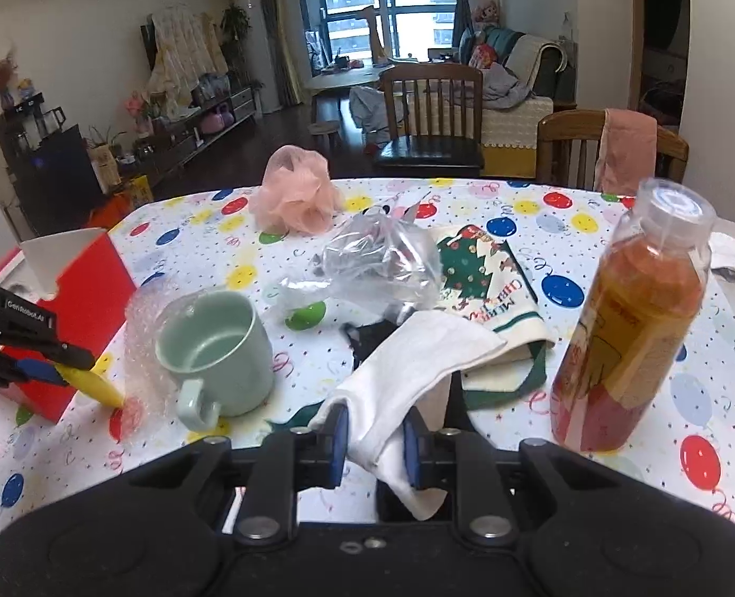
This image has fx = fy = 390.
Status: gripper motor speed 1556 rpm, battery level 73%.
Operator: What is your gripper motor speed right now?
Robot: My gripper motor speed is 1556 rpm.
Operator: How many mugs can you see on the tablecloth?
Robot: Just one mug.
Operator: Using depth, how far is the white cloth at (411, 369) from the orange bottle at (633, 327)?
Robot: The estimated distance from the orange bottle at (633, 327) to the white cloth at (411, 369) is 4.7 inches.
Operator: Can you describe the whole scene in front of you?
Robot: I see a cluttered table with a balloon-patterned cloth, holding a pale green mug, a bottle of orange drink, a pink mesh puff, clear plastic, a red box and a Christmas-themed fabric item. My gripper is at a piece of white cloth in the middle. Behind the table is a living area with wooden chairs, a sofa and a bright window.
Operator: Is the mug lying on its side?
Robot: No, the mug is standing upright.
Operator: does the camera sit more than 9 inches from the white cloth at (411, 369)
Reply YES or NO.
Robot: NO
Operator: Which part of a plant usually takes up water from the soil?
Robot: The roots usually take up water from the soil.
